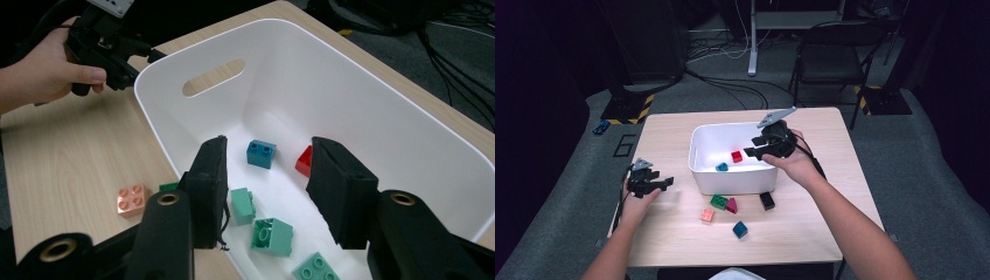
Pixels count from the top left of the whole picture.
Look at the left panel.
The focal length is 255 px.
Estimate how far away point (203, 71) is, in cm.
28.0
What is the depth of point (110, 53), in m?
0.325
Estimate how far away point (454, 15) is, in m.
1.610
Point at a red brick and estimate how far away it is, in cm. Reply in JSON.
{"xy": [303, 160], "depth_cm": 31.5}
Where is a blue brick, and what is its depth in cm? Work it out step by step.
Pixel: (262, 153)
Edges: (246, 150), (272, 157)
Apparent size = sqrt((272 - 246)^2 + (157 - 150)^2) = 27 px
Real size ≈ 3.3 cm
Depth = focal length * real size / apparent size = 255 * 3.3 / 27 = 31.2 cm
